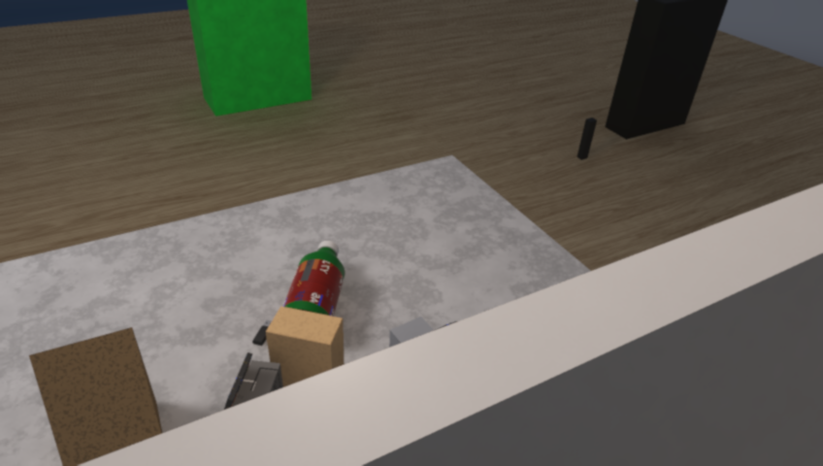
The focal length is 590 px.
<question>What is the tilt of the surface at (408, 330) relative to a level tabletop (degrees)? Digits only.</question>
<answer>0</answer>
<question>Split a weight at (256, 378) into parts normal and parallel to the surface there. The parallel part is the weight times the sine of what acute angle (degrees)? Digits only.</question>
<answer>0</answer>
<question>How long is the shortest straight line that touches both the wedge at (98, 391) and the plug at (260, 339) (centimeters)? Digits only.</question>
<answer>13</answer>
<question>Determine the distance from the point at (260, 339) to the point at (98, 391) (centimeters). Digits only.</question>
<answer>20</answer>
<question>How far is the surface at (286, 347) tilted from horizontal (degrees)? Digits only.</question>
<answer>90</answer>
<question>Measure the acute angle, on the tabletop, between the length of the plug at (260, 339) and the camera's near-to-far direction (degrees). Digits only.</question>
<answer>12</answer>
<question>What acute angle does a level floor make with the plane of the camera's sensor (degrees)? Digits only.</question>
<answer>54</answer>
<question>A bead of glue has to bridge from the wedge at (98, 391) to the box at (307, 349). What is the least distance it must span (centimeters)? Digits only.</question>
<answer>12</answer>
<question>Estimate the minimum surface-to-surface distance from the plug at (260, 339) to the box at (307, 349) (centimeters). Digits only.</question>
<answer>5</answer>
